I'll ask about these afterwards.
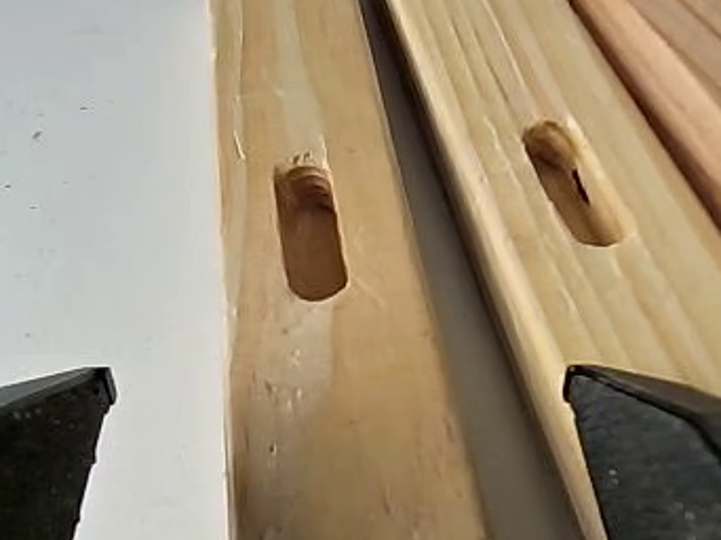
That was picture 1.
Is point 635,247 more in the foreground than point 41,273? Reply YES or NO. YES
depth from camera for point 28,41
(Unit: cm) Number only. 18.1
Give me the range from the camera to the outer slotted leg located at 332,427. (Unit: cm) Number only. 9.4
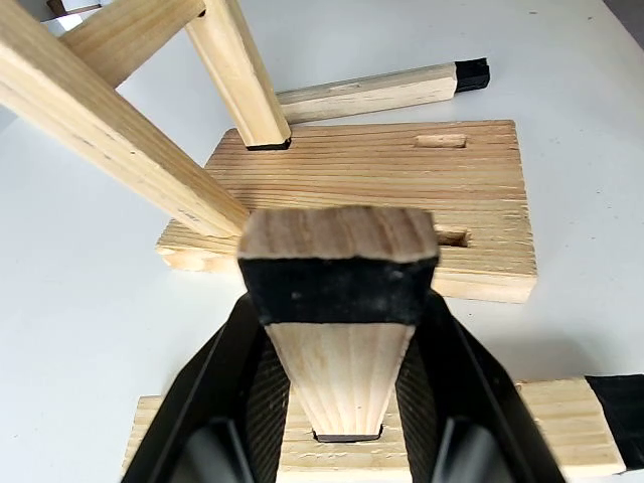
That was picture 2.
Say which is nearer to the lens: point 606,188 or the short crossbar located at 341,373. short crossbar located at 341,373
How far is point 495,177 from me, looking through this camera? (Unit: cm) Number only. 17.8
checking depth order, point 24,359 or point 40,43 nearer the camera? point 40,43
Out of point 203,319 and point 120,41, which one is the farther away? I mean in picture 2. point 203,319
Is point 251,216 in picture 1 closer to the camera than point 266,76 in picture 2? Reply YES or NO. YES
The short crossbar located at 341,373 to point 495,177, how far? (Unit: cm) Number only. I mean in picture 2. 16.0
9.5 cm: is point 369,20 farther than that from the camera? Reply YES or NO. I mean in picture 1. YES
